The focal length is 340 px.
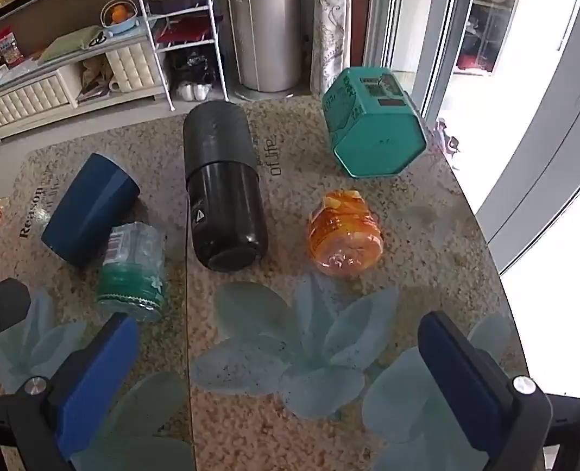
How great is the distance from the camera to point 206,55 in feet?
4.802

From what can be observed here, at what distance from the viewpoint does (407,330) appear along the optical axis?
0.287m

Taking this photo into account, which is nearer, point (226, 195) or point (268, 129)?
point (226, 195)

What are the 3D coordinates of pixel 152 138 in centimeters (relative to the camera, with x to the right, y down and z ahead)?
(-19.3, -13.4, 42.6)

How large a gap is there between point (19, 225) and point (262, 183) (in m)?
0.356

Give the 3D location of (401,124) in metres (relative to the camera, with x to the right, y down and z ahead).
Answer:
(0.112, -0.110, 0.310)

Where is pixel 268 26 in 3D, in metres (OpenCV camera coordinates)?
(-0.092, -0.943, 1.300)

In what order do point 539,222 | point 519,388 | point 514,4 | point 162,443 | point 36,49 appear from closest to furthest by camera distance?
point 519,388 < point 162,443 < point 539,222 < point 514,4 < point 36,49

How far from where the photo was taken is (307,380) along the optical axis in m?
0.268

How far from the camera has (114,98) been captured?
1.565 meters

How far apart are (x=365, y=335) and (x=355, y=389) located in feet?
0.166

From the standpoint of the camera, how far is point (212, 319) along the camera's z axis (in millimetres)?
298

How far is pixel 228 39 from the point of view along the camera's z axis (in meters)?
1.440

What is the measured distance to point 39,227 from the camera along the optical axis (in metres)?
0.355

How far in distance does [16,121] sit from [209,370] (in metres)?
2.269

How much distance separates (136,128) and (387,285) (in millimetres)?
406

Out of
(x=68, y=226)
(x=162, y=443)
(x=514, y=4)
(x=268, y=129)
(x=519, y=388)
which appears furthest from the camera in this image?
(x=514, y=4)

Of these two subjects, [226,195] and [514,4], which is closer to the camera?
[226,195]

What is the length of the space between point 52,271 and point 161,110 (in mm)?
1526

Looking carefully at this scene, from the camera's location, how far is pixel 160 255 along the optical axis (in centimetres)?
28.7

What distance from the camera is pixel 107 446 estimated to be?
22.9 cm

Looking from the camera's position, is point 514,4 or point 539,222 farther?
point 514,4

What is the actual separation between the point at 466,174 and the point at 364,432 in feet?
4.047
